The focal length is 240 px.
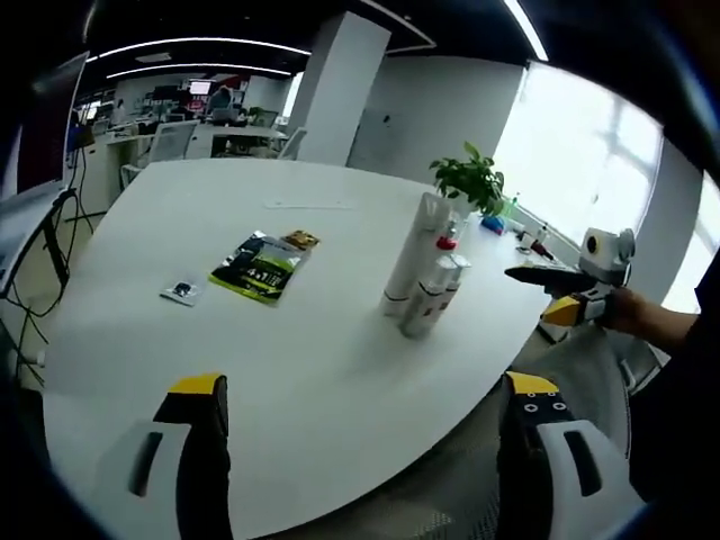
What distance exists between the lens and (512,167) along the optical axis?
2.020m

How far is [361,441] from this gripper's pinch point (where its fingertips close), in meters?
0.131

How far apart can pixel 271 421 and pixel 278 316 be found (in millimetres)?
138

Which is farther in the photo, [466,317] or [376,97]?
[376,97]

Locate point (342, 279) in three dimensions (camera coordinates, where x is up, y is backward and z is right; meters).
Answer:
(-0.016, -0.394, -0.037)

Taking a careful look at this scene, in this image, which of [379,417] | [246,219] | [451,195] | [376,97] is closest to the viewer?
[379,417]

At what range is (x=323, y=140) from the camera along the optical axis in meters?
2.694

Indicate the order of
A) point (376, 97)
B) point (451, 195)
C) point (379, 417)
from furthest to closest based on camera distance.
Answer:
1. point (376, 97)
2. point (451, 195)
3. point (379, 417)

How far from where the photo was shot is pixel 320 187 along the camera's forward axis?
0.788 metres

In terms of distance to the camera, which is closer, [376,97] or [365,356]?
[365,356]

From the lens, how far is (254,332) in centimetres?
25.5

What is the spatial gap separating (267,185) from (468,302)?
66.0 cm

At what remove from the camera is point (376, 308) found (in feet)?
1.175

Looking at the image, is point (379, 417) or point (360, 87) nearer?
point (379, 417)

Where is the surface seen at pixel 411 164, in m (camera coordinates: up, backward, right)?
(1.427, -2.977, 0.633)

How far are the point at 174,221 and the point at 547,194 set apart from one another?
8.913 ft

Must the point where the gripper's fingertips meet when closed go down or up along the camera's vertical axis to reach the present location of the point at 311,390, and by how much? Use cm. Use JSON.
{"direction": "down", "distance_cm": 7.4}

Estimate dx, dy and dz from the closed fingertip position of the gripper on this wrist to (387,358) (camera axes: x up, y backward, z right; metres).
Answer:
(-0.061, -0.161, 0.031)

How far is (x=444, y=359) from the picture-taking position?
30.8 cm

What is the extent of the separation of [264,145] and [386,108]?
192.6 cm

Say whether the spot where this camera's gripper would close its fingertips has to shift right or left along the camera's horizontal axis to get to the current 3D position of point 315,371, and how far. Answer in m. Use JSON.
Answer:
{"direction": "left", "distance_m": 0.051}

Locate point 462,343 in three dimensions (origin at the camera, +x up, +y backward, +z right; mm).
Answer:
(-118, -344, 157)

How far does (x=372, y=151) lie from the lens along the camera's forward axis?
3433 mm

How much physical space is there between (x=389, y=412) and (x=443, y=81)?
3.543 m

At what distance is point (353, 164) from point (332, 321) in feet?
12.983

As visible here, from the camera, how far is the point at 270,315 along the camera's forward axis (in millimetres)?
284

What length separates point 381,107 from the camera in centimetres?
315.4
